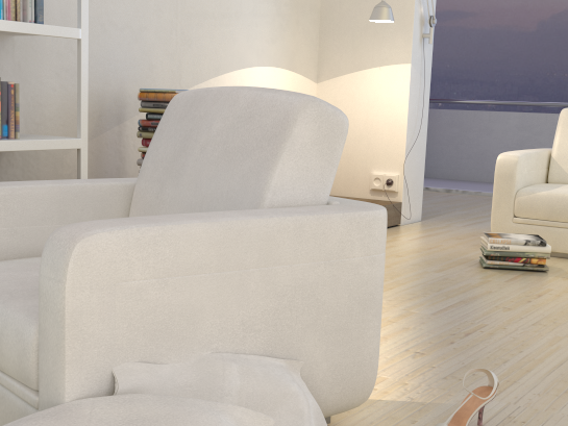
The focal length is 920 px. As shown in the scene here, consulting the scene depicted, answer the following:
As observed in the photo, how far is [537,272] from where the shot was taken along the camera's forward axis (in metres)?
4.78

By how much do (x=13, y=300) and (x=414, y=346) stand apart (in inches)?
63.8

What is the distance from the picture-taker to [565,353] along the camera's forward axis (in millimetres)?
3205

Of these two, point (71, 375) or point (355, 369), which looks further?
point (355, 369)

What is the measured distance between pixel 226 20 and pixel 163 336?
4.00 m

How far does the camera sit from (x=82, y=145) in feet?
13.2

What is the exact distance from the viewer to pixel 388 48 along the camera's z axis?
631cm

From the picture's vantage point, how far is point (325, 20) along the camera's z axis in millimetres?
6542

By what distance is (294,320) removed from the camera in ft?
6.89

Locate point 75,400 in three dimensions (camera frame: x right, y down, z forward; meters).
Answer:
(-0.40, 0.36, 1.76)

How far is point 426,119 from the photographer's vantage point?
21.5ft

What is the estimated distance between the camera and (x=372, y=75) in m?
6.39

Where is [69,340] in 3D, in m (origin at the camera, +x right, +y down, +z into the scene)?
(-0.41, 0.24, 1.75)

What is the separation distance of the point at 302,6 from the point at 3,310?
4.71 m

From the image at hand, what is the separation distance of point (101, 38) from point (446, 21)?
8.77 m

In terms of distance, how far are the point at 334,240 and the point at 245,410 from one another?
512mm

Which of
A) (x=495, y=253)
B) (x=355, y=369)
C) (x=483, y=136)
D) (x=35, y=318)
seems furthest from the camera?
(x=483, y=136)

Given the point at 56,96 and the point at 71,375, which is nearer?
the point at 71,375

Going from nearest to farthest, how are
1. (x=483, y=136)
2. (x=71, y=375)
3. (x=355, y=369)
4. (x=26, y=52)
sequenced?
(x=71, y=375)
(x=355, y=369)
(x=26, y=52)
(x=483, y=136)

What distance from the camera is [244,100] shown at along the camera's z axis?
2392 millimetres

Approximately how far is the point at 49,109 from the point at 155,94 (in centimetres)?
53

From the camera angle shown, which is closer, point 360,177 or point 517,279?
point 517,279

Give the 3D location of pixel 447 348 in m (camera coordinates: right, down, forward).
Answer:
(0.57, 0.47, 3.20)
